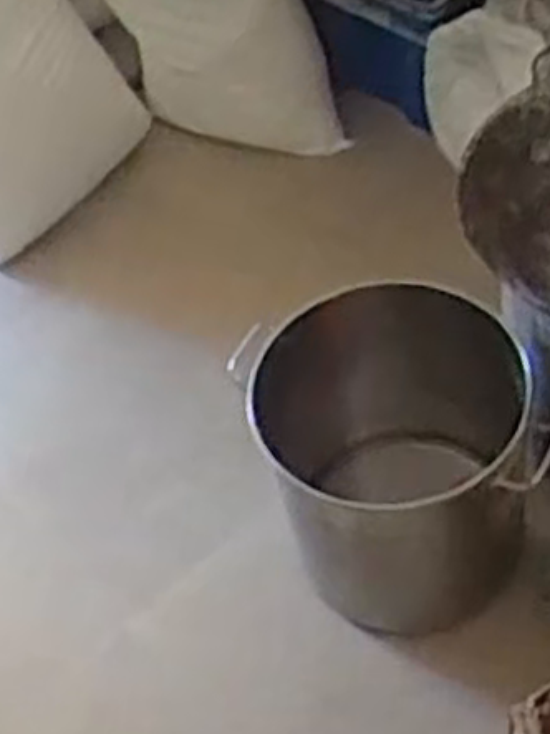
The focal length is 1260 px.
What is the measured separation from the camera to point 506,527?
5.590ft

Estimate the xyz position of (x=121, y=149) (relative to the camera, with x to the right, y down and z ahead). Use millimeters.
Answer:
(-324, -462, 2776)

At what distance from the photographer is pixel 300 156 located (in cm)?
283.0

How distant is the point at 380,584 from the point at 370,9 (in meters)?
1.33

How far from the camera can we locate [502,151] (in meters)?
1.86

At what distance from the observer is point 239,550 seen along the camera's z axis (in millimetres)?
2022

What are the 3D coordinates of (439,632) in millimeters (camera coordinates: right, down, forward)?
(252, 405, 1894)

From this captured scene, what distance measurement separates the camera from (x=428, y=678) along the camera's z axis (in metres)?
1.89

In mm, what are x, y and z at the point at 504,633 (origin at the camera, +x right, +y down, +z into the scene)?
(349, 407, 1880)

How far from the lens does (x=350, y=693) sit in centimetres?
190.3

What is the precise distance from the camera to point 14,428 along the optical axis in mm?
2336

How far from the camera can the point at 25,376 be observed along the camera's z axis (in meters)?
2.42

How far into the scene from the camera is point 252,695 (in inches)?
76.03

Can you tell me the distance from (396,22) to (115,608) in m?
1.28
